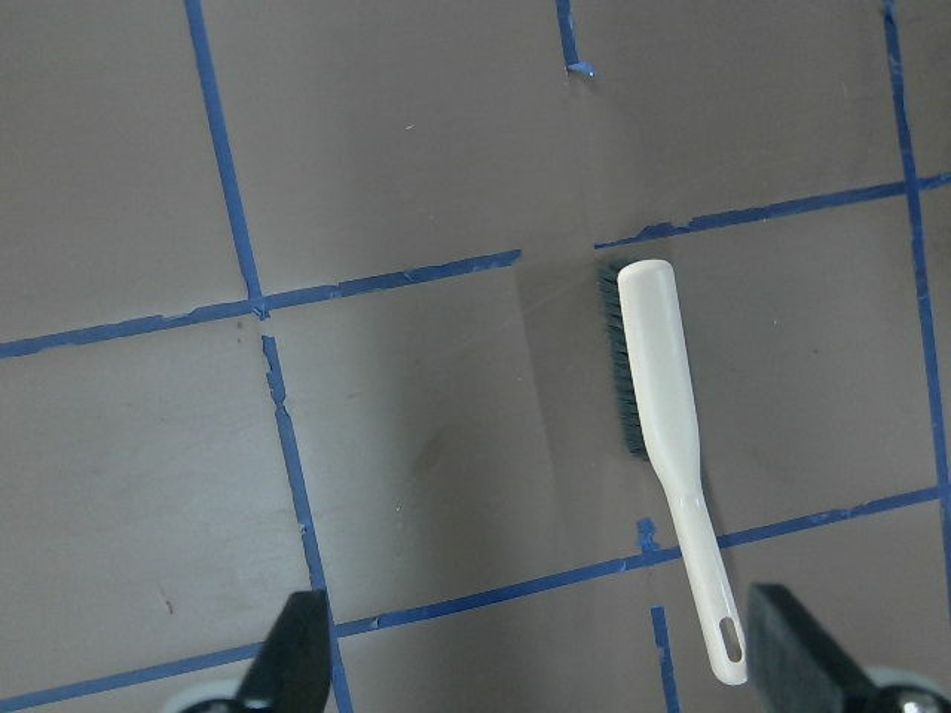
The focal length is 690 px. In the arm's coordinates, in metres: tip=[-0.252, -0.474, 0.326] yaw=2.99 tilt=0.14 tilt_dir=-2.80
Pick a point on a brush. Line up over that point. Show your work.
Brush: pixel (642, 308)
Where the gripper would land: (443, 418)
Error right in the picture ≈ 0.127 m
Error up in the picture ≈ 0.075 m
Picture right, in the arm's axes = (cos(yaw), sin(yaw)) = (cos(2.99), sin(2.99)) = (-0.989, 0.151)
Picture up, in the arm's axes = (-sin(yaw), cos(yaw)) = (-0.151, -0.989)
Move = error right × picture right + error up × picture up = 0.127 × (-0.989, 0.151) + 0.075 × (-0.151, -0.989) = (-0.137, -0.055) m
Goal = tip + move = (-0.252, -0.474) + (-0.137, -0.055) = (-0.389, -0.529) m
Distance to move = √((-0.137)² + (-0.055)²) = 0.148 m
Lined up before the move (within 0.02 m)? 0.148 ≥ 0.02, so no
